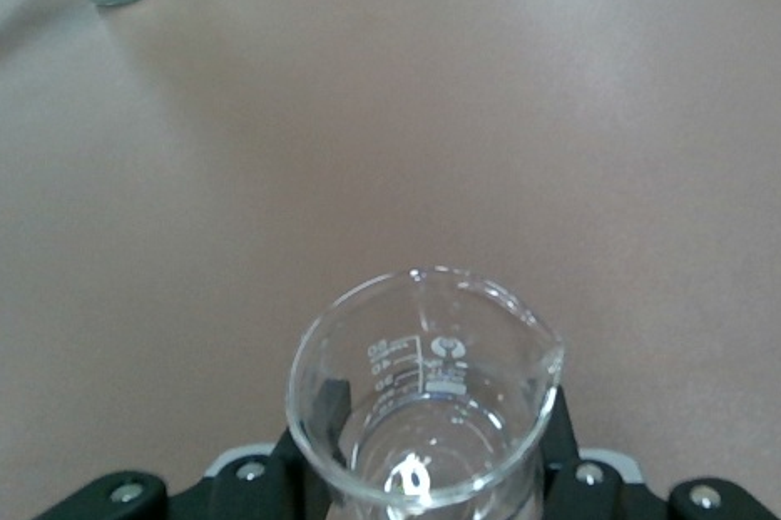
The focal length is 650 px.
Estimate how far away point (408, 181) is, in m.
0.290
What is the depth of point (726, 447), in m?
0.180
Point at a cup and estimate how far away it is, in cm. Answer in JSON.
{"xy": [422, 390], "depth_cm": 17.7}
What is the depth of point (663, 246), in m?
0.235
